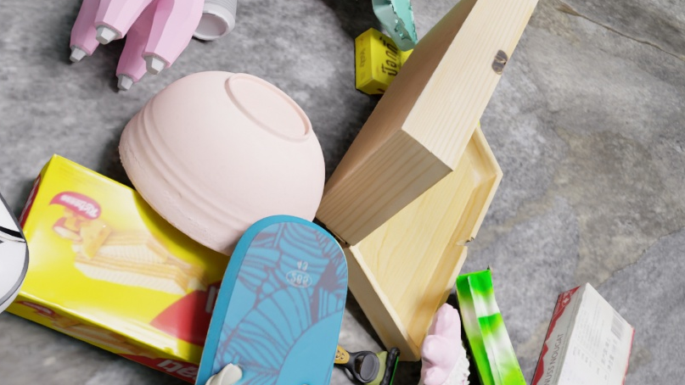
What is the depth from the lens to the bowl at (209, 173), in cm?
53.4
